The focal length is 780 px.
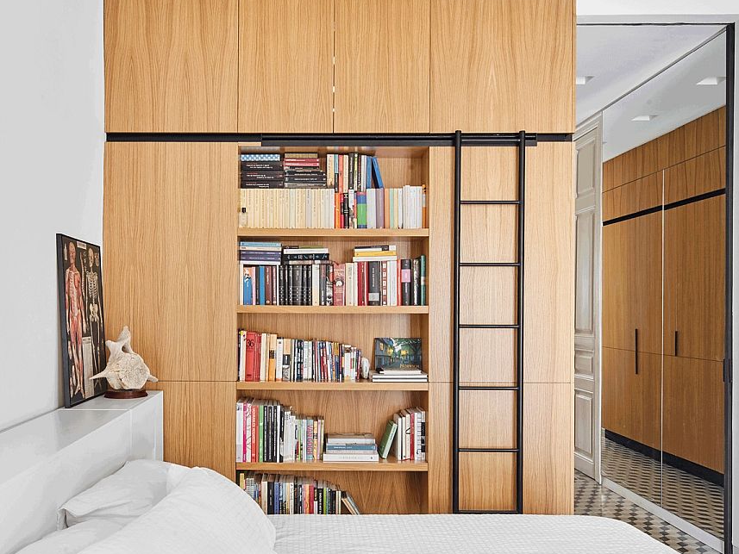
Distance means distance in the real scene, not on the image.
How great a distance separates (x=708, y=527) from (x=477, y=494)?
4.96 ft

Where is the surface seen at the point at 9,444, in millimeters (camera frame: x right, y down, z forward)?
(-1014, 474, 2340)

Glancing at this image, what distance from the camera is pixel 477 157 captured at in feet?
11.8

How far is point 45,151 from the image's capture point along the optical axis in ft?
9.95

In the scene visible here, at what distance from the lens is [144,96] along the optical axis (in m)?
3.72

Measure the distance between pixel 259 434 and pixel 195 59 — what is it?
1.76 m

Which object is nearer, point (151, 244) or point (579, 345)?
point (151, 244)

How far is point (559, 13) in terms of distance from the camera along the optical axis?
11.8 ft

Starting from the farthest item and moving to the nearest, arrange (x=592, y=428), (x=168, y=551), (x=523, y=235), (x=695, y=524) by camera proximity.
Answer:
(x=592, y=428) → (x=695, y=524) → (x=523, y=235) → (x=168, y=551)

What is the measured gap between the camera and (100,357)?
354 cm

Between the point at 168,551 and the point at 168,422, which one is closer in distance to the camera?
the point at 168,551

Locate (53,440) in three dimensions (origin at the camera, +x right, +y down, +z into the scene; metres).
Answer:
(-0.90, 0.47, 2.36)

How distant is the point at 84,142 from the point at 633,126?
12.2 feet

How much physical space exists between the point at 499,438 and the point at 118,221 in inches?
79.5

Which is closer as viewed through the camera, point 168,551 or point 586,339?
point 168,551

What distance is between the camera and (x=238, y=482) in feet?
12.1

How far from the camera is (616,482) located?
5.56 m

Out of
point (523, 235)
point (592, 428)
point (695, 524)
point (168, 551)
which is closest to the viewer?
point (168, 551)

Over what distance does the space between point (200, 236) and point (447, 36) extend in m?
1.48

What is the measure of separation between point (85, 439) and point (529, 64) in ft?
8.07

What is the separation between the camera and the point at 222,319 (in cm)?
367

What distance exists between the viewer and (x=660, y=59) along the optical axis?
4.81m

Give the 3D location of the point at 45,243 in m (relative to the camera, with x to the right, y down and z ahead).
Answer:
(-1.21, -0.13, 3.06)
